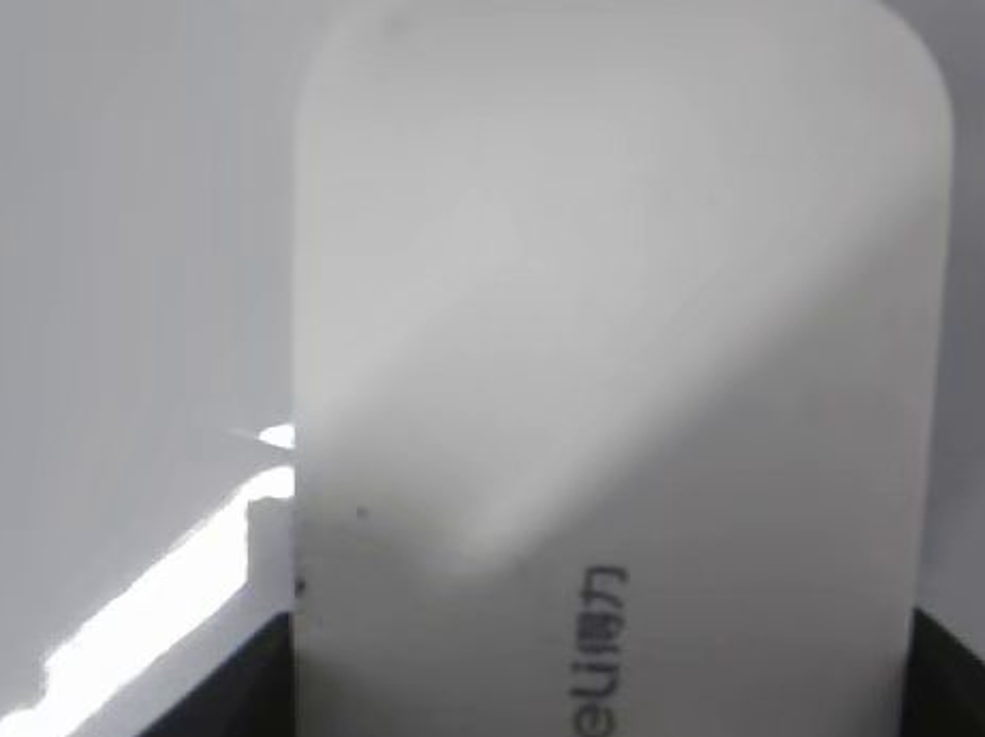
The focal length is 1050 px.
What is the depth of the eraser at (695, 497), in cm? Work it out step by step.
Real span: about 5.9 cm
Opposite edges: (298, 490), (924, 502)
Span in pixels = sqrt((924 - 298)^2 + (502 - 490)^2) = 626 px
Distance from the camera = focal length * real span / span in pixels = 1050 * 5.9 / 626 = 9.9 cm
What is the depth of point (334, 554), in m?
0.100
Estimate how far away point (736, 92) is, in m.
0.096
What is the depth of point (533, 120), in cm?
9.5
